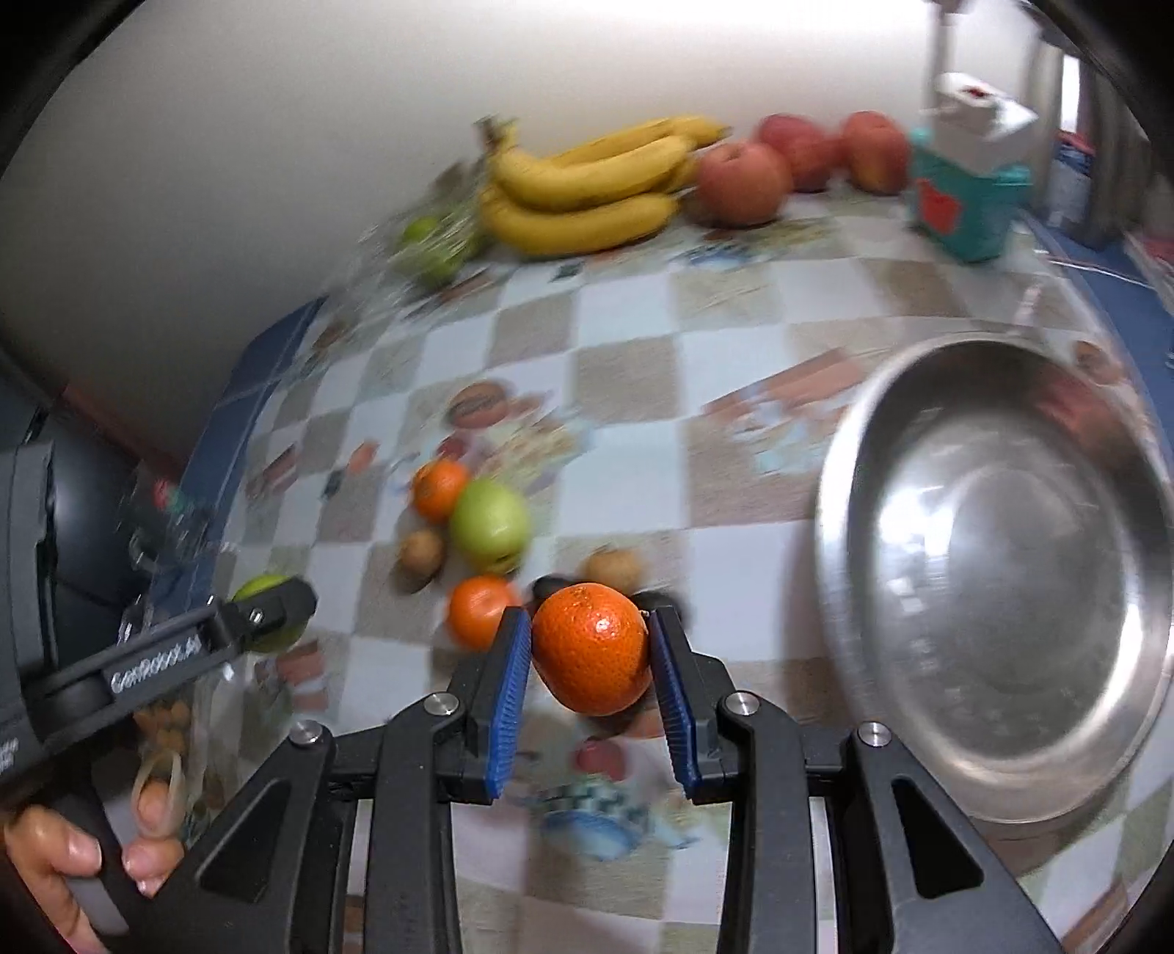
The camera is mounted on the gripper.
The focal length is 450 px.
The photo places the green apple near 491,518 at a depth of 8.2 inches.
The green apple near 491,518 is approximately 1.6 inches in width.
